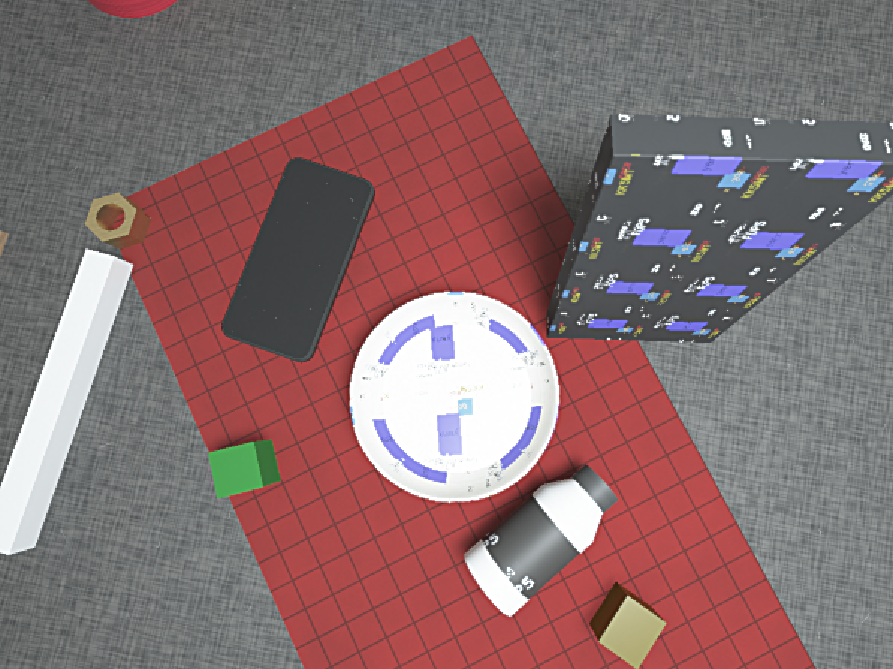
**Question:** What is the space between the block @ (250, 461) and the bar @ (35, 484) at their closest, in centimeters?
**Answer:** 11

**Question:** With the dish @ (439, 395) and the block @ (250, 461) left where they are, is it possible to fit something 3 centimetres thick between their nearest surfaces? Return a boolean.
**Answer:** True

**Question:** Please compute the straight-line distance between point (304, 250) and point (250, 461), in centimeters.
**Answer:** 15

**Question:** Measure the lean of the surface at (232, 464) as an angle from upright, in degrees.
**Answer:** 90

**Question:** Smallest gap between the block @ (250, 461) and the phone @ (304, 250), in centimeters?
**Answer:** 6

